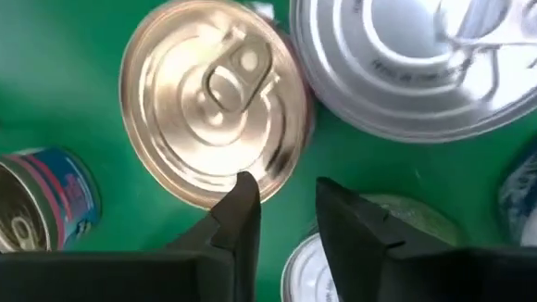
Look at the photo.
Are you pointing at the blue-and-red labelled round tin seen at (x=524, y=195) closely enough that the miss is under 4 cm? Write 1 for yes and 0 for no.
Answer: 0
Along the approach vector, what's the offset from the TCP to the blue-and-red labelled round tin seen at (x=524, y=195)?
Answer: ~0.7 cm.
